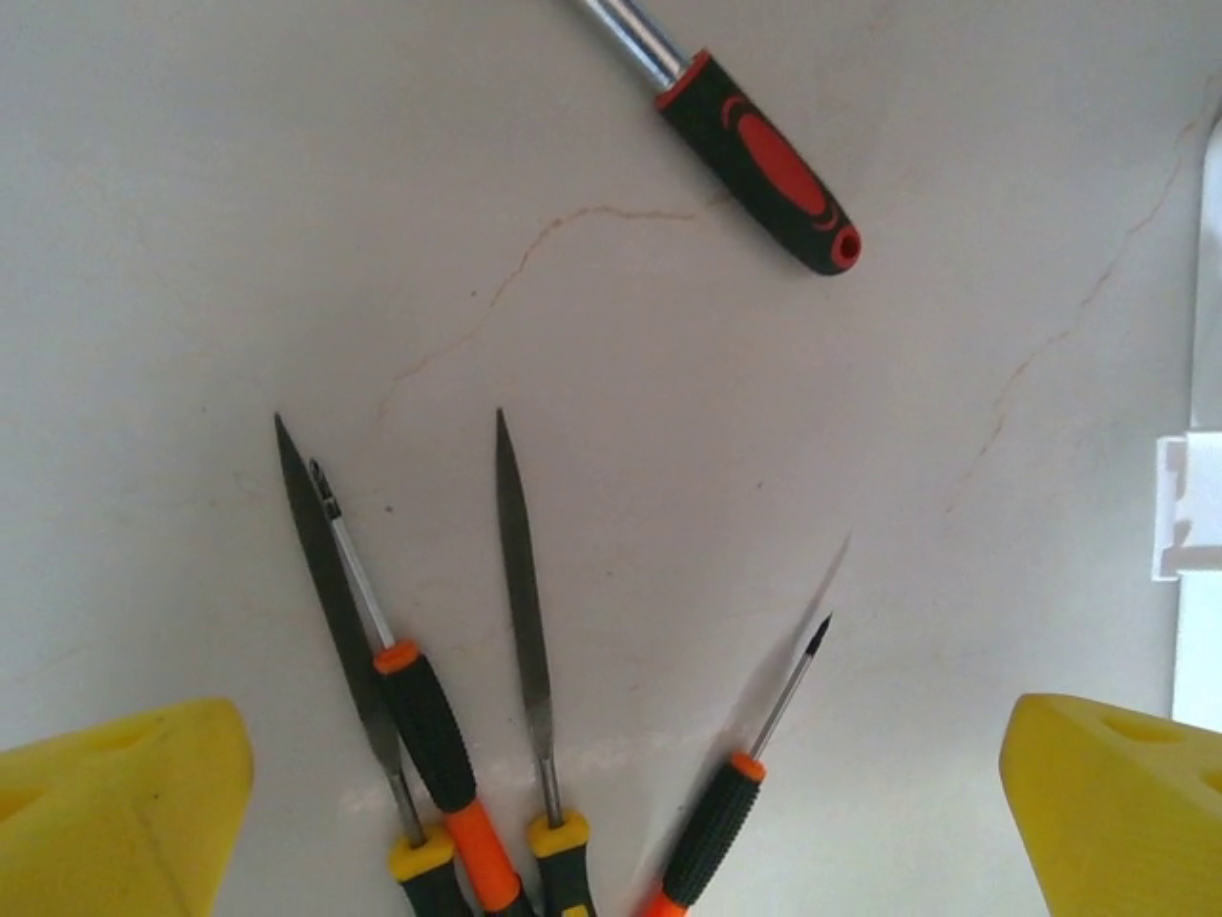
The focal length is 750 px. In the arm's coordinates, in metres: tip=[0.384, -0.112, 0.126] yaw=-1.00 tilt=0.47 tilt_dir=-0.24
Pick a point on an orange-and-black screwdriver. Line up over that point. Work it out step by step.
Orange-and-black screwdriver: at (413, 692)
Going straight down, the gripper lands at: (481, 545)
Error right in the image ≈ -0.020 m
Error up in the image ≈ -0.033 m
Image right, in the arm's axes = (cos(yaw), sin(yaw)) = (cos(-1.00), sin(-1.00)) = (0.540, -0.841)
Image up, in the arm's axes = (-sin(yaw), cos(yaw)) = (0.841, 0.540)
Move = error right × image right + error up × image up = -0.020 × (0.540, -0.841) + (-0.033) × (0.841, 0.540) = (-0.039, -0.001) m
Target = tip + move = (0.384, -0.112) + (-0.039, -0.001) = (0.345, -0.113) m
Distance to move = √((-0.039)² + (-0.001)²) = 0.039 m
Lined up before the move (within 0.02 m)? 0.039 ≥ 0.02, so no
